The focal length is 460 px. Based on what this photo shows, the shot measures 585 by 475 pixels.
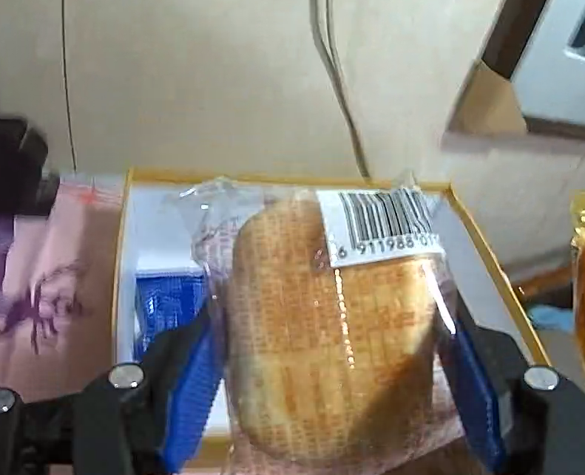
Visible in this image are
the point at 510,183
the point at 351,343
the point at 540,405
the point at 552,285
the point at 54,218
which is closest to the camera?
the point at 540,405

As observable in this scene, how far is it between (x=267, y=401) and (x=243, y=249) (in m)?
0.037

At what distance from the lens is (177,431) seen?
77 millimetres

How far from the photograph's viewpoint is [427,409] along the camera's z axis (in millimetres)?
105

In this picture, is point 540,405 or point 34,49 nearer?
point 540,405

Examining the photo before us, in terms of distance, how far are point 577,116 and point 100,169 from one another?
65.4 cm

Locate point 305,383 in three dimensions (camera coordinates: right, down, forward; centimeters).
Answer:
(0.3, 3.4, 10.3)

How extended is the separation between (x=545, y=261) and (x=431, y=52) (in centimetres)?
65.8

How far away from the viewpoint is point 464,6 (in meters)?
0.430

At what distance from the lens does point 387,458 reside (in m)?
0.105

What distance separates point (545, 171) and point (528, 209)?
0.094 meters

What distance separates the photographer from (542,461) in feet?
0.186

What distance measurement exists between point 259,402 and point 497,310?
1.114 feet

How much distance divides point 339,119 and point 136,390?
0.487 metres

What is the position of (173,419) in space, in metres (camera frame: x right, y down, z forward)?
(-0.022, 0.034, 0.077)

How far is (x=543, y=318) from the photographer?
837mm

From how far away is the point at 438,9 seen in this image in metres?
0.431

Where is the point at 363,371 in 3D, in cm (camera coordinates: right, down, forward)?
(1.6, 3.2, 10.3)

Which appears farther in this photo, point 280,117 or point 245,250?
point 280,117

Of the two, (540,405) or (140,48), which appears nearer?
(540,405)

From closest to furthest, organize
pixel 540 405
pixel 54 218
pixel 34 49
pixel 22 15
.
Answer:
pixel 540 405 → pixel 22 15 → pixel 34 49 → pixel 54 218

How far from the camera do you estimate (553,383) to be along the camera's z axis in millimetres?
74

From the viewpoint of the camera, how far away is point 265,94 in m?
0.487
